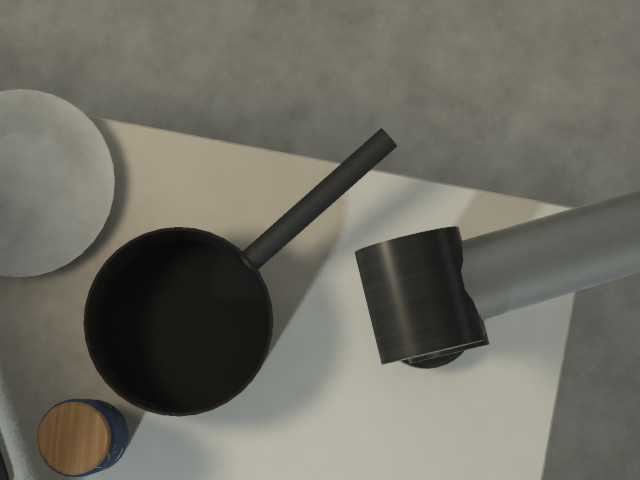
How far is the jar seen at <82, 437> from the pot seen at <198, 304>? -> Around 0.21m, point to point.
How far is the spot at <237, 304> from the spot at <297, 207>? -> Around 0.14m, point to point.
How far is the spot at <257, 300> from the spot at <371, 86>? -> Around 0.82m, point to point.
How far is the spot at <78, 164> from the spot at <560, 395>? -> Around 0.95m, point to point.
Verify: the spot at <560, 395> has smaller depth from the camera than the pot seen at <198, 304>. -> No
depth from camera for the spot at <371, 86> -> Looks like 2.53m.
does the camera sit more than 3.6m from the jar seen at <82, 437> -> No
